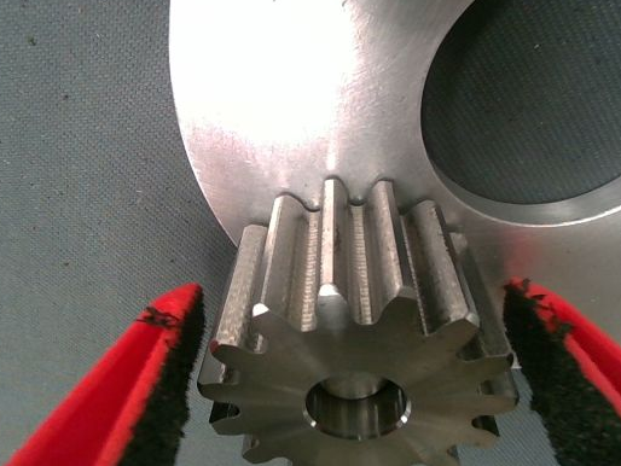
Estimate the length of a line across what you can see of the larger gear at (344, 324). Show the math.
True size ~ 4.6 cm
Edges: (218, 324), (499, 324)
Apparent size = 499 - 218 = 281 px
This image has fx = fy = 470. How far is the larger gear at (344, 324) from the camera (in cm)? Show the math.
Distance from the camera = focal length * true size / apparent size = 470 * 4.6 / 281 = 7.7 cm
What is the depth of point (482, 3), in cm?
7.6
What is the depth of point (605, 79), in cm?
8.2
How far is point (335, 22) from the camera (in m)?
0.07
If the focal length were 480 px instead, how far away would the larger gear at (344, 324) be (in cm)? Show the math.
Distance from the camera = focal length * true size / apparent size = 480 * 4.6 / 281 = 7.9 cm
